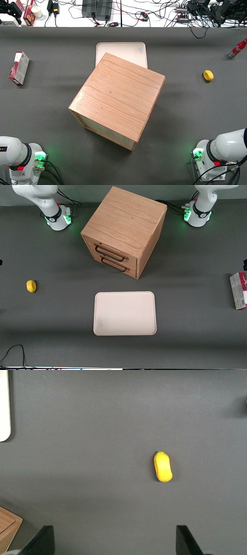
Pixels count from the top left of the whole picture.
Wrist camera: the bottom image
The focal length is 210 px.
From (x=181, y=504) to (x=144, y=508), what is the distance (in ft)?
0.368

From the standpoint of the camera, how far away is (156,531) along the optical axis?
2.104 feet

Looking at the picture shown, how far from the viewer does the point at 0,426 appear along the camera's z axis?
0.586m

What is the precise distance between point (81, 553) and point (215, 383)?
641 mm

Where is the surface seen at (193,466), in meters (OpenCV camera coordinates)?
(0.205, 0.012, 0.600)

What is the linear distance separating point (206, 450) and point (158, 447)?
137 millimetres

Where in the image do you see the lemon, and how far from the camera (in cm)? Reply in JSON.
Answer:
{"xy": [163, 466], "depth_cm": 55.0}

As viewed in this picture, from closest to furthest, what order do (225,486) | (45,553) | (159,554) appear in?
(45,553) < (225,486) < (159,554)

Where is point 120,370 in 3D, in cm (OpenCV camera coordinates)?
(-0.7, -24.8, 55.2)

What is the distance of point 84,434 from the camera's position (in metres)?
0.587

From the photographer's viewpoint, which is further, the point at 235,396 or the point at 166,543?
the point at 166,543

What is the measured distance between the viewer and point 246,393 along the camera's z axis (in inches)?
22.02

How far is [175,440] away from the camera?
586 mm

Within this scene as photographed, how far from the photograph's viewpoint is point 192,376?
21.75 inches

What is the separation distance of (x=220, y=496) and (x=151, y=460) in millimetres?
237

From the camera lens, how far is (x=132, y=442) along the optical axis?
58.9cm

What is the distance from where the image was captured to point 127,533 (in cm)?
64.4

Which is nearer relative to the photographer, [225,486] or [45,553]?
[45,553]
